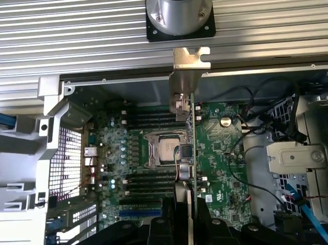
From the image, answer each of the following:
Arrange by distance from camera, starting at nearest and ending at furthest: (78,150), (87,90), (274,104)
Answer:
1. (87,90)
2. (78,150)
3. (274,104)

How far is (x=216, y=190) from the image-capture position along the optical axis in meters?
0.377

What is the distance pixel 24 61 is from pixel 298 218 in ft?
2.121

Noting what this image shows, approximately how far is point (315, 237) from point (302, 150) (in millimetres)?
127

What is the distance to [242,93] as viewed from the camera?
0.354 meters

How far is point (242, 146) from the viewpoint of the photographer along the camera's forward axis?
0.389 metres

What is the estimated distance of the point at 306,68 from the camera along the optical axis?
25.9 centimetres

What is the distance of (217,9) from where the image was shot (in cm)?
47.6

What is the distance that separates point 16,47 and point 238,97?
0.541m

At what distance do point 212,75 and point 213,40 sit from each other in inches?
9.42

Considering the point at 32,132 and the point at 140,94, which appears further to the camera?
the point at 32,132

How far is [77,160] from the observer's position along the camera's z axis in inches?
14.04

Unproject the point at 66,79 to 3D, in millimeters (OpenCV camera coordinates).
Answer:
(-135, -63, 277)

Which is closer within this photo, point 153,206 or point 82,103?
point 82,103

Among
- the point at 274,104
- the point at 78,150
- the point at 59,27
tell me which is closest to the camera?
the point at 78,150

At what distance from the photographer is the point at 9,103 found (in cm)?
46.7

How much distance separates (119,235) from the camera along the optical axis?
0.294 ft

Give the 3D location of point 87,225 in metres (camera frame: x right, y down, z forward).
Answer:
(-0.130, 0.172, 0.340)

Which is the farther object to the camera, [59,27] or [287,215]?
[59,27]

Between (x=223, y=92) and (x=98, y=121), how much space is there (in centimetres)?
25.6

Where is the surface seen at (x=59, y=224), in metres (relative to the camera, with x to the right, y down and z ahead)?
(-0.140, 0.135, 0.270)

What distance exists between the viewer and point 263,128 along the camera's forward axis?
1.335ft

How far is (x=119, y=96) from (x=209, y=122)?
18.2 cm
